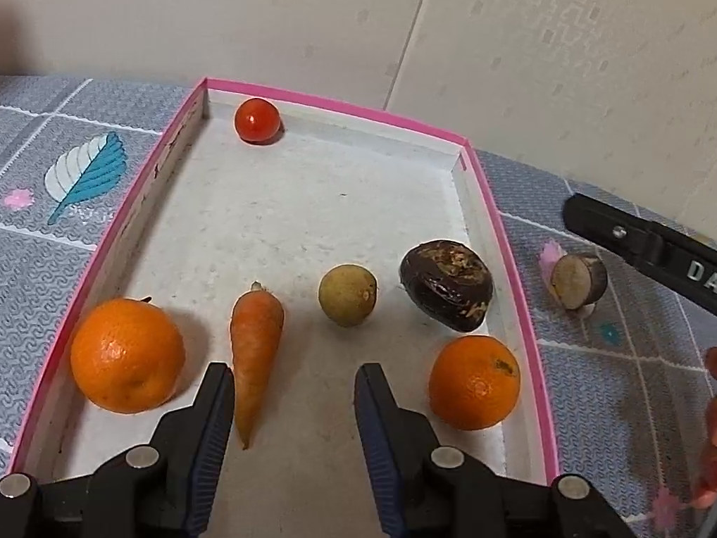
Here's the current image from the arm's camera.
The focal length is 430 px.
### To touch the tomato at 258,120 and then the dark brown fruit at 448,275, should the gripper travel to the left or right?
Options: right | left
right

### If the dark brown fruit at 448,275 were pushed sideways until it fit snugly against the tomato at 258,120, which way would it travel in the photo, right or left?
Options: right | left
left

### Would the carrot need a longer hook than the tomato at 258,120 to pull it in to the camera?
Options: yes | no
no

### Ranked by vertical place in the image, with rank 1 nearest the top edge, which of the tomato at 258,120 or the small yellow-brown fruit at 347,294 has the higher-numbered rank?
Options: the small yellow-brown fruit | the tomato
the small yellow-brown fruit

### If this photo were rotated 180 degrees, which would then sit nearer the bottom edge, the carrot or the tomato at 258,120?
Options: the carrot | the tomato
the tomato

